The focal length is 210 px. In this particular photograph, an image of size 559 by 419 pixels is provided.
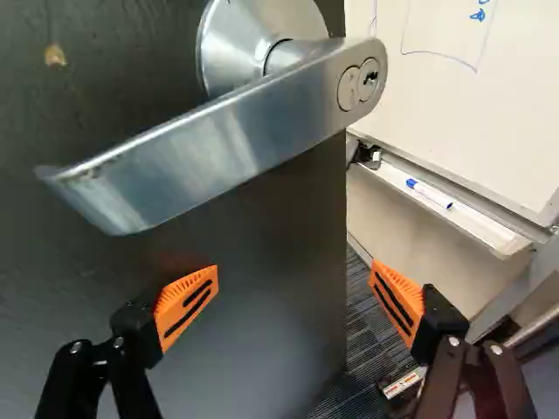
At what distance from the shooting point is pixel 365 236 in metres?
1.13

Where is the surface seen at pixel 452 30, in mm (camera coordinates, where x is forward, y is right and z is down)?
(357, 296, -340)

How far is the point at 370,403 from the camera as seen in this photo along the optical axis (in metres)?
0.73

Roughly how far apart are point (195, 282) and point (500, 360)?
0.18 metres

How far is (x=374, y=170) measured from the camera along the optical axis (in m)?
0.61

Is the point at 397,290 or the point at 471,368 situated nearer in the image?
the point at 471,368

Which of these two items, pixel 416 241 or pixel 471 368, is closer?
pixel 471 368

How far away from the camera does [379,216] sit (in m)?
0.97

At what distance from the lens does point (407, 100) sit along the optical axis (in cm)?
49.0

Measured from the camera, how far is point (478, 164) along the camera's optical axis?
40.9cm

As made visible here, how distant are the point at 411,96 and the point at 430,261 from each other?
599 millimetres

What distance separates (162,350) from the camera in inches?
4.65

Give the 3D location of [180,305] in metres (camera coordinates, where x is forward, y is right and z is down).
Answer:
(0.134, -0.069, 0.055)

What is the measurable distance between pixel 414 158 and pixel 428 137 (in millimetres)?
62

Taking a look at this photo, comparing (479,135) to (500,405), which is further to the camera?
(479,135)

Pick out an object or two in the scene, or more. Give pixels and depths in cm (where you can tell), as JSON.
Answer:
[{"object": "lever handle", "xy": [219, 131]}, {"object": "whiteboard", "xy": [480, 105], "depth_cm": 36.6}]

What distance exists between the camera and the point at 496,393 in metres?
0.08

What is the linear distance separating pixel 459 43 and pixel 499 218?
1.087 feet
